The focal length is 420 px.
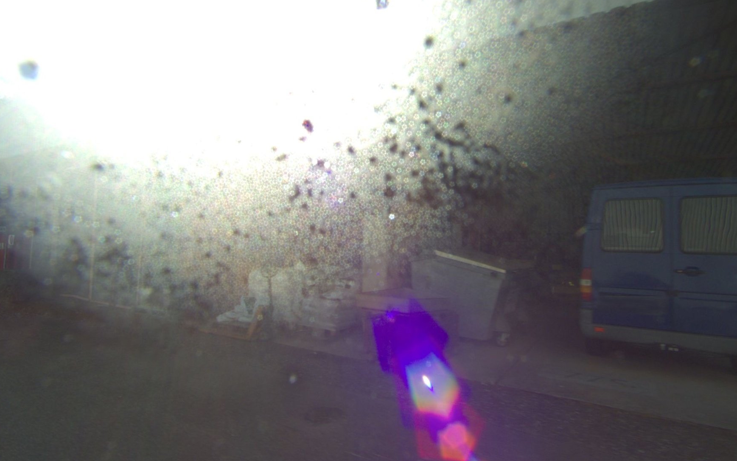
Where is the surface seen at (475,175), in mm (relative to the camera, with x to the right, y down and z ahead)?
(4243, -2084, 16681)

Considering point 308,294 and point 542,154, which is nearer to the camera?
point 308,294

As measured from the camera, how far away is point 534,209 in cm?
1831

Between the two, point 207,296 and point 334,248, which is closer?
point 207,296

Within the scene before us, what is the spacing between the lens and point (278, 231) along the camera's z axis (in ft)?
28.4

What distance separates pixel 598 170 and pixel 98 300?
52.7 ft

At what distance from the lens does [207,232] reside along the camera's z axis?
881cm

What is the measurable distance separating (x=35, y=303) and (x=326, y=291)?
721cm

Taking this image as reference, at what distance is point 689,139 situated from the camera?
11948 mm

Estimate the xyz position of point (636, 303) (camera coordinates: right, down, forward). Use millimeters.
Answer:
(3168, 829, 5050)

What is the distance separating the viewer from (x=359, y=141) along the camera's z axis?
14082mm

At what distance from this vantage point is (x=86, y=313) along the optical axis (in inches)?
321

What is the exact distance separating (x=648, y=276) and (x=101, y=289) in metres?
10.6

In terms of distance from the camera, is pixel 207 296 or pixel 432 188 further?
pixel 432 188

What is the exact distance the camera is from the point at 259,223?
812 centimetres

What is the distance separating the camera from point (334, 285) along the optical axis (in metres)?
7.54

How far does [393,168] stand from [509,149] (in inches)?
195

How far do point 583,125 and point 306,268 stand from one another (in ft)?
28.4

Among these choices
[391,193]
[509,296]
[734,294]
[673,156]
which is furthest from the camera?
[391,193]

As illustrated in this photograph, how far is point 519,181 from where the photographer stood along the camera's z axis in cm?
1746

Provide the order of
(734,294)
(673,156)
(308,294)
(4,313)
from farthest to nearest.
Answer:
1. (673,156)
2. (4,313)
3. (308,294)
4. (734,294)

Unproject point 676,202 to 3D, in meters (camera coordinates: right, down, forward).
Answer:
(3.56, -0.31, 4.95)

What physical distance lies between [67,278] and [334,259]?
707cm
